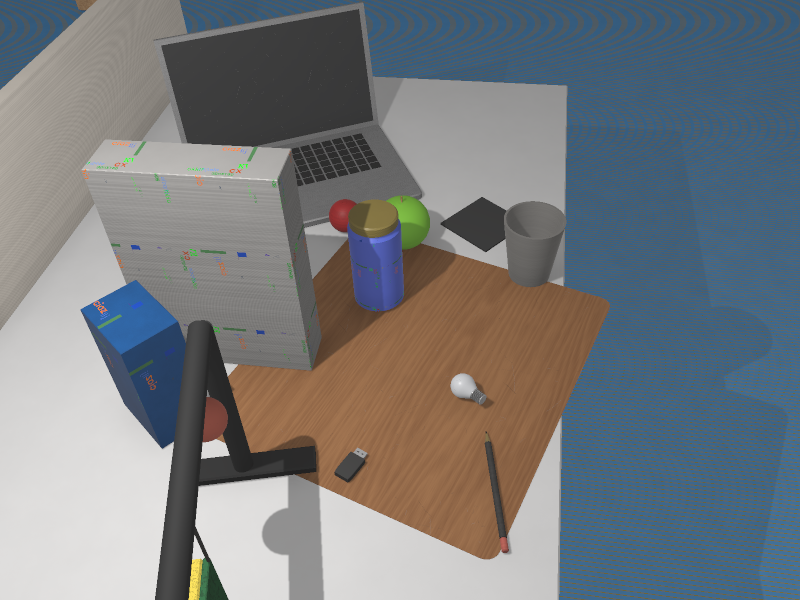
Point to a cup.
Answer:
[532, 252]

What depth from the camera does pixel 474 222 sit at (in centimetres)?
115.4

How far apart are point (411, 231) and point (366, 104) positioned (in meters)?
0.36

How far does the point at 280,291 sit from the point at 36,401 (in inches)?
13.76

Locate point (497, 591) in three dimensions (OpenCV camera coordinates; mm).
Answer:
(96, 286, 742)

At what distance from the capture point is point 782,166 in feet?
7.61

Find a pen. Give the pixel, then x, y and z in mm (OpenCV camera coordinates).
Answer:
[496, 495], at (103, 209, 809)

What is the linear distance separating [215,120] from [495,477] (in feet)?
2.53

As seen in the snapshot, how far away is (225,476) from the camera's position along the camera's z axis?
2.737 feet

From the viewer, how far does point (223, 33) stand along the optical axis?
119.3 centimetres

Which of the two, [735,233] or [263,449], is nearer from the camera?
[263,449]

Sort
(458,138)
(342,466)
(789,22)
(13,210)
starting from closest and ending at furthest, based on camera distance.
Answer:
(342,466) < (13,210) < (458,138) < (789,22)

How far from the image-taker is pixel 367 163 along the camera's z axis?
4.143 ft

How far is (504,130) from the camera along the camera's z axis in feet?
4.41

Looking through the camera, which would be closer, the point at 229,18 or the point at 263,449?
the point at 263,449

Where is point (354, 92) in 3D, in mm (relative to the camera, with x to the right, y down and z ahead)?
(-79, -359, 1308)

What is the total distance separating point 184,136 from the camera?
1251 mm

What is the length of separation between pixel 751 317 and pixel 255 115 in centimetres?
131.0

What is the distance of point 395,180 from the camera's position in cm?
122.5
